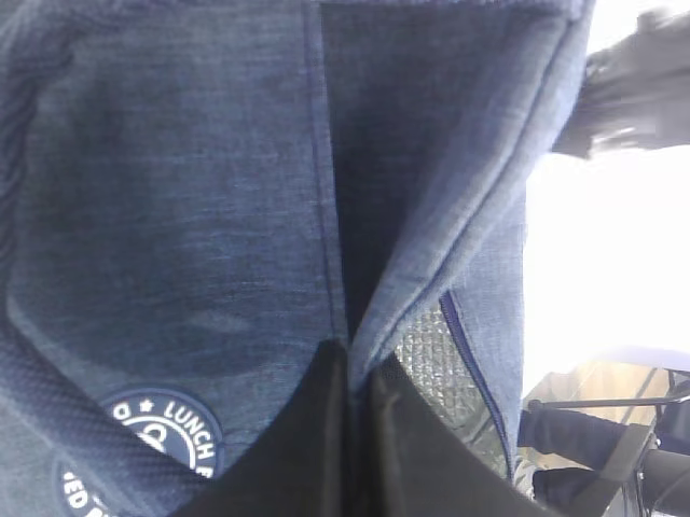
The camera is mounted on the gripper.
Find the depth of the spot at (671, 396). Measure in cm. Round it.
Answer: Around 175 centimeters.
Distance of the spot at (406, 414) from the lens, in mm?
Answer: Around 86 millimeters.
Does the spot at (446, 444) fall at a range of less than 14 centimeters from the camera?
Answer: Yes.
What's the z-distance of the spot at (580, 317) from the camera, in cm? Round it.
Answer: Around 58 centimeters.
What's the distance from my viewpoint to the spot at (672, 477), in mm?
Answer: Around 629 millimeters.
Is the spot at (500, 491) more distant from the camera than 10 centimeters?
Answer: No.
